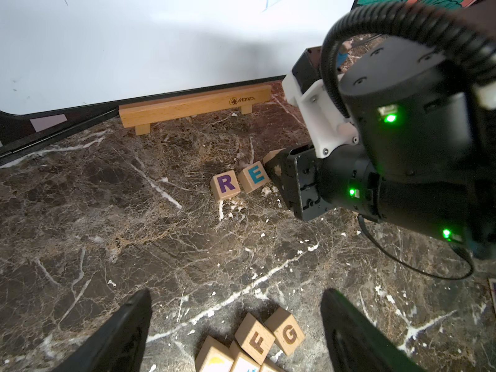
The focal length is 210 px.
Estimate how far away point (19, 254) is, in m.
0.222
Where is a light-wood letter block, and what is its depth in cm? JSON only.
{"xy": [253, 337], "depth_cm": 22.9}
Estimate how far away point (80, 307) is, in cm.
22.4
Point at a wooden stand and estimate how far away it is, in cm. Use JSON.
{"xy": [140, 114], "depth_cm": 23.3}
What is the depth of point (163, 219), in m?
0.265
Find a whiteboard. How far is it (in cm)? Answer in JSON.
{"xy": [43, 56], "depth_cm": 18.2}
